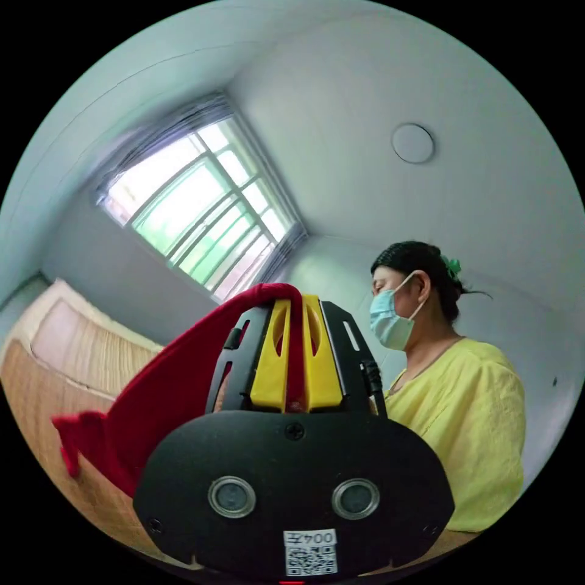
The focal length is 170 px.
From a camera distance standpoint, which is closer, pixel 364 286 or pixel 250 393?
pixel 250 393

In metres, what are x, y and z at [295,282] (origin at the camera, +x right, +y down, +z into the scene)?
(0.009, -0.271, 2.858)

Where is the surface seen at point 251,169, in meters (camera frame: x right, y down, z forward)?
(-0.557, -1.679, 1.832)

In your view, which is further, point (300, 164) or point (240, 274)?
point (240, 274)

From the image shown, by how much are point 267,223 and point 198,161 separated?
1.378 m

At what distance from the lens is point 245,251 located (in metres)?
2.456

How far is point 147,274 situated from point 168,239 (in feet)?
1.463

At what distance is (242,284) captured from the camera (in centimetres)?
265.7

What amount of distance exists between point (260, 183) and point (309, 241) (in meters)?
1.421

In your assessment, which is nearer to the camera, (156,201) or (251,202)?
(156,201)

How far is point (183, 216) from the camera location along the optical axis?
156.2 cm

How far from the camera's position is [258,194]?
2.172 metres

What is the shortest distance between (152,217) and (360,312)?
2662 millimetres

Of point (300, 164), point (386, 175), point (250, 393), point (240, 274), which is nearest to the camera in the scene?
point (250, 393)

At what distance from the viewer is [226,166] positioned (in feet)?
5.268

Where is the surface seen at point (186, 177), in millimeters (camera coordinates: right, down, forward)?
(-1178, -1325, 1369)

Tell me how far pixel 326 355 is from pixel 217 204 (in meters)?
2.290

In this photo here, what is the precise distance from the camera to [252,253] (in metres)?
2.591

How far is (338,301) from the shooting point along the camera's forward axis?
2326mm

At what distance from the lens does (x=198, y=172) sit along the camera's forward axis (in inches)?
56.84

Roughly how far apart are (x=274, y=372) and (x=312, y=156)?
207.0 centimetres

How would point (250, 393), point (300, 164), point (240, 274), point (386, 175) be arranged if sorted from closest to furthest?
point (250, 393)
point (386, 175)
point (300, 164)
point (240, 274)

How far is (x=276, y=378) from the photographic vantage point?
2.69 inches
